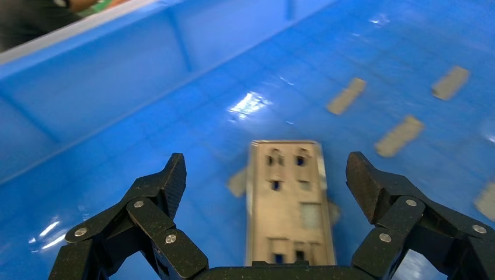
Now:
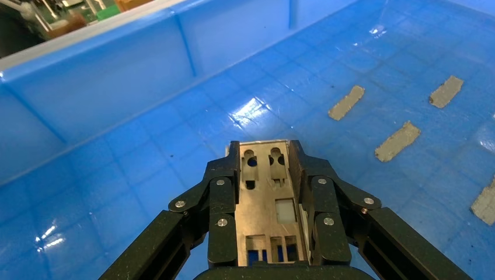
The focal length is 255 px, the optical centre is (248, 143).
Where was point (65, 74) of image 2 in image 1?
[54, 73]
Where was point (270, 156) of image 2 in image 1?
moved
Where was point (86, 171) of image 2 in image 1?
[81, 171]
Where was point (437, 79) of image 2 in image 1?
[441, 70]
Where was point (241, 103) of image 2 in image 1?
[237, 99]
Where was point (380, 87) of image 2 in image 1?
[381, 80]
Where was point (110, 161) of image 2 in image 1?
[104, 161]
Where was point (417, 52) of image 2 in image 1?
[420, 42]
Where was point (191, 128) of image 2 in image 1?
[187, 125]
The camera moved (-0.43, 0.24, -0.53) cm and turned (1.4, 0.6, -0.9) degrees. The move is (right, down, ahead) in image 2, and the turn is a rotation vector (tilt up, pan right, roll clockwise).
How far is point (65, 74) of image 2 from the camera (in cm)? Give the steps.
Same point in image 1: (54, 73)
Lens distortion: small
Corrected for the turn = (54, 73) rotated by (-1.4, -0.6, 0.9) degrees = (52, 76)
Parallax in x = 52 - 65 = -13 px
Pixels from centre = 52 - 248 = -196 px
Depth = (focal length * move right - pixels from centre * move ahead) / parallax = (255 * (-0.43) - (-196) * (-0.53)) / (-13) = (-109.65 - 103.88) / (-13) = -213.53 / (-13) = 16.4 cm
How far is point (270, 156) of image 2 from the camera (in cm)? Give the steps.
Same point in image 1: it moved, so can't triangulate
Estimated depth ≈ 17.2 cm
